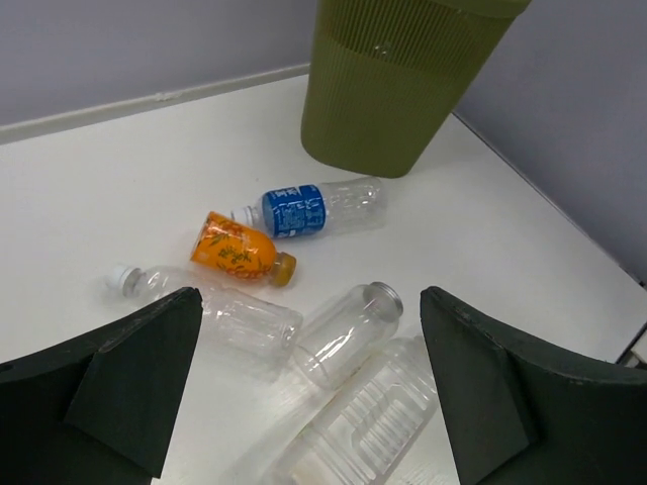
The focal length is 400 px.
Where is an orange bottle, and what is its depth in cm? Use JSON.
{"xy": [238, 248], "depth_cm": 44.3}
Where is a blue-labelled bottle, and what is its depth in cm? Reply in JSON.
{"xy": [314, 209], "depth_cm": 50.7}
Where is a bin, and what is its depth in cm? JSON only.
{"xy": [394, 82], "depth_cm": 49.4}
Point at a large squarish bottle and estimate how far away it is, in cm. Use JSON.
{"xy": [374, 425], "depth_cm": 35.8}
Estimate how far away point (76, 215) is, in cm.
48.5
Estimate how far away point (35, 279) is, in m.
0.432
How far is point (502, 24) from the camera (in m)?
0.438
